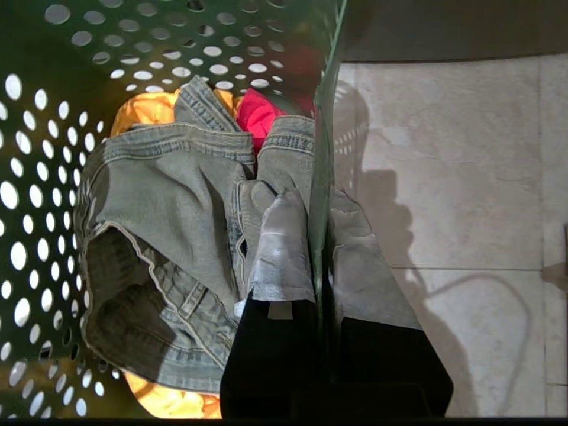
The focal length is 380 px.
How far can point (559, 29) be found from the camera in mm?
661

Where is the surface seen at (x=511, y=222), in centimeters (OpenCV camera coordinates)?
(45.2, 2.0, 75.9)

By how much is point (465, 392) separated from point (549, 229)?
0.359 meters

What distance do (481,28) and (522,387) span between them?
67.5 centimetres

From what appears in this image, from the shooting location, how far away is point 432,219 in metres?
0.769

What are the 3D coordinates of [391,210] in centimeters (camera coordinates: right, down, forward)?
(21.4, -0.4, 76.6)

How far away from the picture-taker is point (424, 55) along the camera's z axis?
0.759m

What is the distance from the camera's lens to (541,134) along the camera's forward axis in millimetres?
767

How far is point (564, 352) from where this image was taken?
0.741 meters

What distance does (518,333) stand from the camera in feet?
2.452

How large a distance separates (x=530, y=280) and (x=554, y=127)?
0.310m

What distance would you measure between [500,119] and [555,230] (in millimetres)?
246

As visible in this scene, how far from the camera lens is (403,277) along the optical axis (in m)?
0.735

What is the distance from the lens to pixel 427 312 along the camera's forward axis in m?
0.740
